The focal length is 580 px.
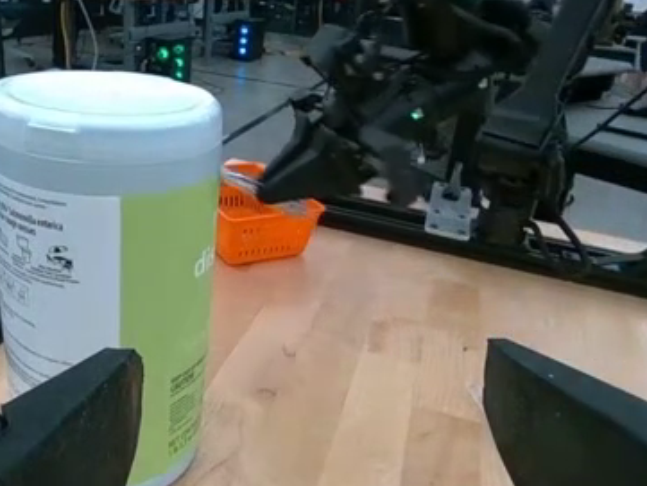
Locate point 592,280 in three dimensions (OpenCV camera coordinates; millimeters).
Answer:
(285, 41, 656)

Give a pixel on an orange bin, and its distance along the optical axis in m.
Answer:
(262,223), 0.565 m

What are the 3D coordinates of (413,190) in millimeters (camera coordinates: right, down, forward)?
(61, -36, 416)

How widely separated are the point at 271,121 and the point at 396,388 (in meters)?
3.76

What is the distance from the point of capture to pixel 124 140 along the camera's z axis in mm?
220

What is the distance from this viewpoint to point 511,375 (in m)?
0.10

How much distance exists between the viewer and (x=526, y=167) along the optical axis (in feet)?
2.03

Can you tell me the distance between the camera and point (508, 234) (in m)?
0.66

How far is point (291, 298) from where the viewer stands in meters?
0.54

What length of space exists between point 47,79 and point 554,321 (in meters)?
0.49

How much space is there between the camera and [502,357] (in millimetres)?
102

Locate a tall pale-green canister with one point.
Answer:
[101,287]

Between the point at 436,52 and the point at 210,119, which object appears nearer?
the point at 210,119

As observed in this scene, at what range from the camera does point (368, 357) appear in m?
0.47

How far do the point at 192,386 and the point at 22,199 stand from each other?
0.14 metres

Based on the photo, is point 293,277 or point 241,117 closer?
point 293,277

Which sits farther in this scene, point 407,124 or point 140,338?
point 407,124

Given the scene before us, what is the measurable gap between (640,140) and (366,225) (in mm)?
628

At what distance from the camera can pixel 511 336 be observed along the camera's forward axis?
53.4cm
